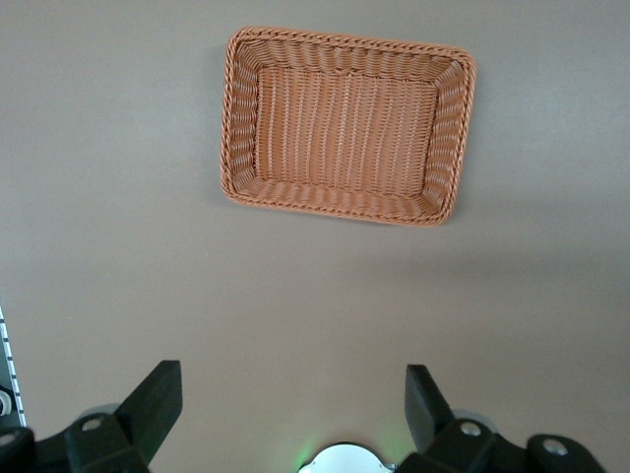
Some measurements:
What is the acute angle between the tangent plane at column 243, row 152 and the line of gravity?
~23 degrees

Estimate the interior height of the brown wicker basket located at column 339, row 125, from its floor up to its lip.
~5.7 centimetres

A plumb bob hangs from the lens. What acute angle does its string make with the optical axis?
~13 degrees

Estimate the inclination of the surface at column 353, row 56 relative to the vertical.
~24 degrees

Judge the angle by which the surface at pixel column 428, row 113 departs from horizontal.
~3 degrees

